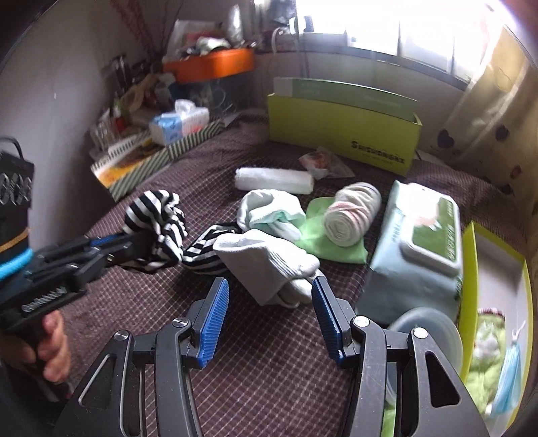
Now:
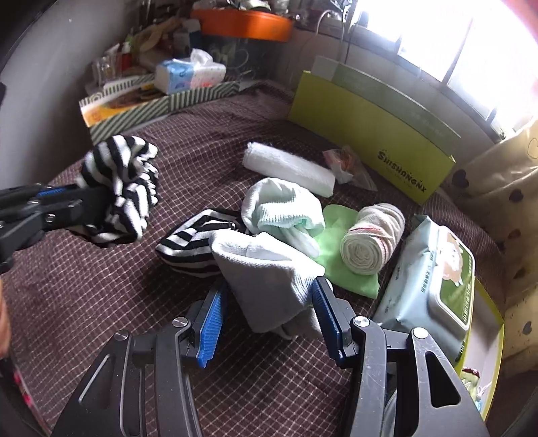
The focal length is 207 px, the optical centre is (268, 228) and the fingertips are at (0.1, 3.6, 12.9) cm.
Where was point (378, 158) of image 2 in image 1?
[353, 147]
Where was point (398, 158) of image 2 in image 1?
[369, 141]
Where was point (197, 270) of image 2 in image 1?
[213, 268]
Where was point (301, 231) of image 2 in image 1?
[283, 222]
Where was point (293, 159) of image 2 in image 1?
[273, 171]
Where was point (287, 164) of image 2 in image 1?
[269, 177]
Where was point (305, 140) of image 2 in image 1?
[286, 153]
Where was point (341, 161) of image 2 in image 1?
[314, 161]
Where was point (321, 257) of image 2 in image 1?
[308, 240]
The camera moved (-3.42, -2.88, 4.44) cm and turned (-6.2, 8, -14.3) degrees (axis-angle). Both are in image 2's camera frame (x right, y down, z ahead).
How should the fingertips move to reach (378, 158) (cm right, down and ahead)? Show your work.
In image 1: (353, 147)
Lens distortion: too large to triangulate
Estimated depth ≈ 26.8 cm
Right of the camera ≈ 16.6 cm
Down from the camera ≈ -10.5 cm
Offset = (right, down, depth) − fingertips = (16.6, -10.5, 26.8) − (0.1, 3.6, 12.9) = (16.5, -14.1, 13.9) cm
Would the fingertips close on that exact spot? no
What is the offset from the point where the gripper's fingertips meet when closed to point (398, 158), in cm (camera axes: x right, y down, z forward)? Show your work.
In image 1: (369, 141)
Lens distortion: too large to triangulate
Estimated depth ≈ 24.7 cm
Right of the camera ≈ 19.0 cm
Down from the camera ≈ -10.3 cm
Offset = (right, down, depth) − fingertips = (19.0, -10.3, 24.7) − (0.1, 3.6, 12.9) = (18.9, -13.9, 11.8) cm
Would the fingertips close on that exact spot? no
